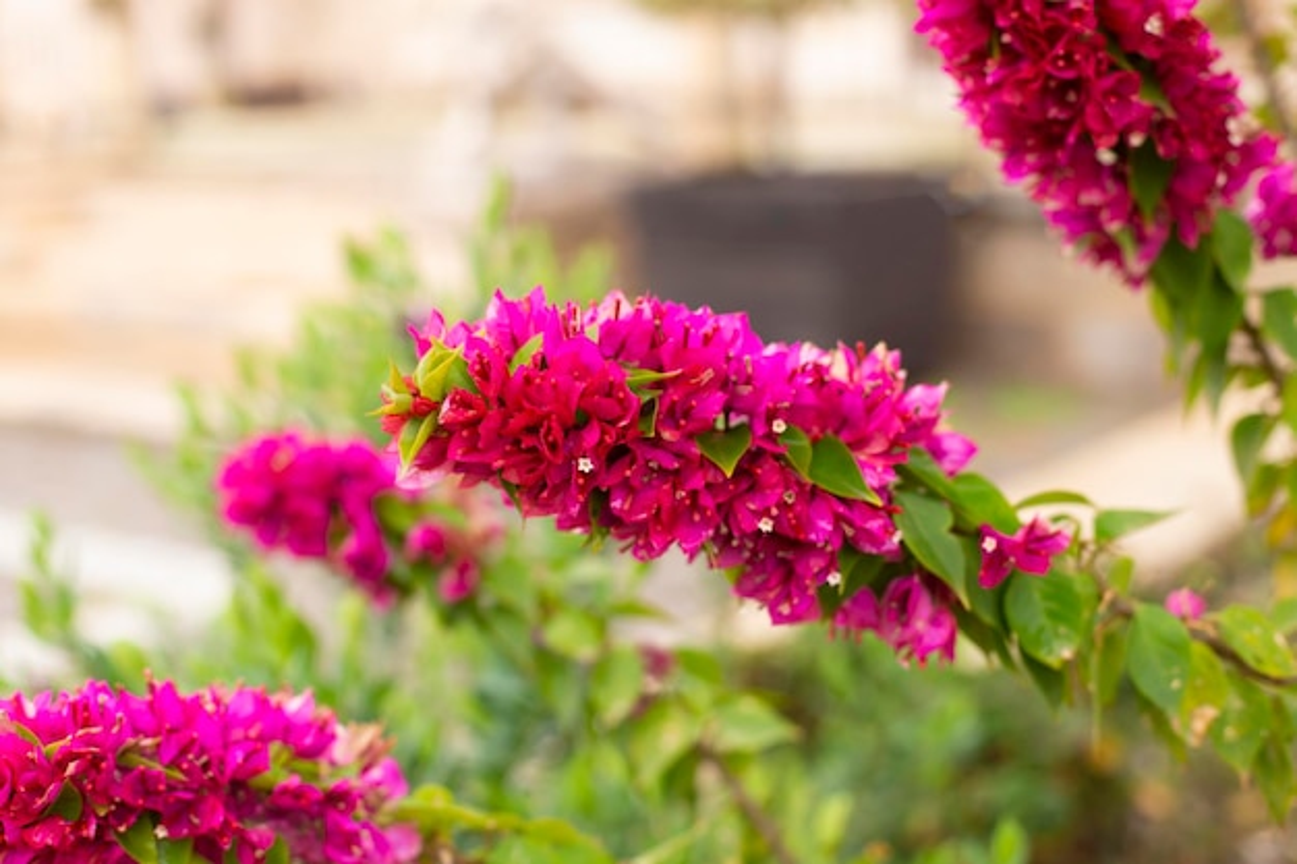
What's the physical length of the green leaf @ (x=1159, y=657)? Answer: About 48 millimeters
